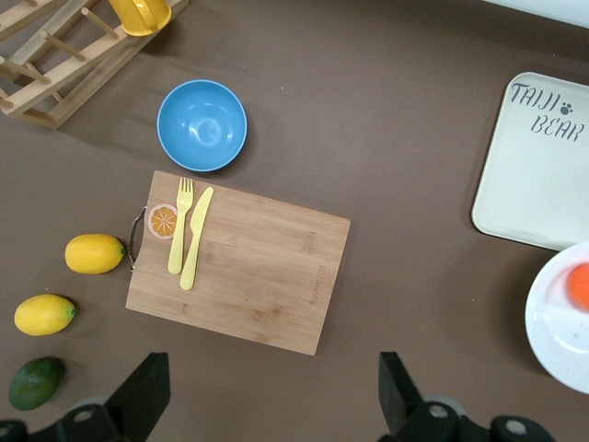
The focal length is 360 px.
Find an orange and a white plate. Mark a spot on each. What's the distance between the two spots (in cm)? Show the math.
Orange: at (162, 216), depth: about 58.1 cm
White plate: at (557, 326), depth: about 58.5 cm
Offset across the image: about 67.6 cm
Depth offset = 58.5 - 58.1 = 0.4 cm
Distance = sqrt(offset across the image^2 + depth offset^2) = sqrt(67.6^2 + 0.4^2) = 67.6 cm
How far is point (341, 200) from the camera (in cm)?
59.2
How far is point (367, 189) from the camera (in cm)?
59.0
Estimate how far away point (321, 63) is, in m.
0.574
